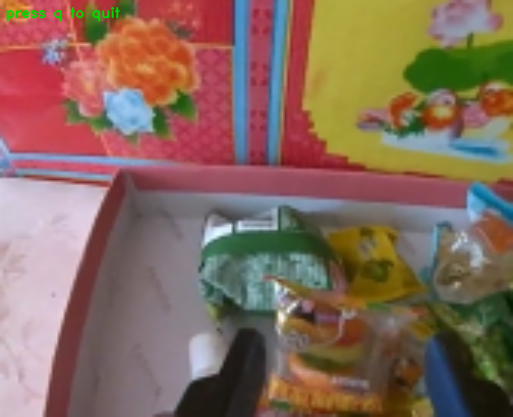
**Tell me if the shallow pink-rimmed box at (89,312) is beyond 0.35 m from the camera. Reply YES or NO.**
NO

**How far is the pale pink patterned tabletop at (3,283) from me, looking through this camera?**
roughly 0.182 m

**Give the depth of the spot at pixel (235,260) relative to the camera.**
roughly 0.157 m

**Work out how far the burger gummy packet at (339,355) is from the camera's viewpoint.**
roughly 0.128 m

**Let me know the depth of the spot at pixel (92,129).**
roughly 0.191 m

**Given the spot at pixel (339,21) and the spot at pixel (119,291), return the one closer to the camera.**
the spot at pixel (339,21)

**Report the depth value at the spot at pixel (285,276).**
roughly 0.153 m

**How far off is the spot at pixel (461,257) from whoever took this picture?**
roughly 0.161 m

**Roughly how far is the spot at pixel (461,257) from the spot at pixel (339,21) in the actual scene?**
roughly 0.103 m

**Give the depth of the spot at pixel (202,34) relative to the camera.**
roughly 0.146 m

